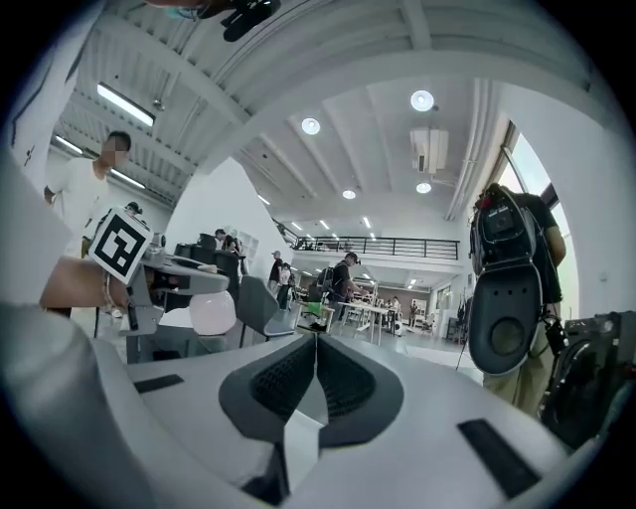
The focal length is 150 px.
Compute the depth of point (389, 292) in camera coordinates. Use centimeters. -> 711.4 centimeters
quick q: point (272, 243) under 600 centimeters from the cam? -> Yes
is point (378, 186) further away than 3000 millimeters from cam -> Yes
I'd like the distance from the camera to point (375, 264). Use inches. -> 231.4 inches
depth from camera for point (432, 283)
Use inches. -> 238.1 inches
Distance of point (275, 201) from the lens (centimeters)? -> 862.6 centimeters
